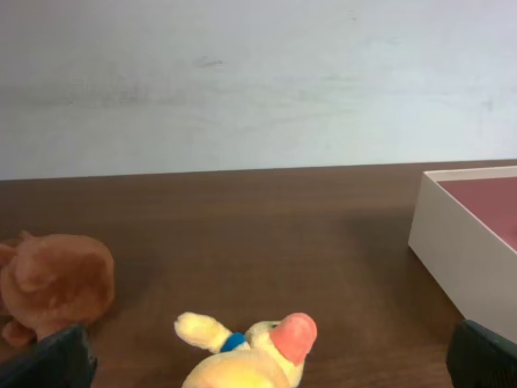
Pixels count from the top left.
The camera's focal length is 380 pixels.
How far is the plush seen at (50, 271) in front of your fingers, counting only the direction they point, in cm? 16.6
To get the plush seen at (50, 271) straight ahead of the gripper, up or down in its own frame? down
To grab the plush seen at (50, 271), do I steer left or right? left
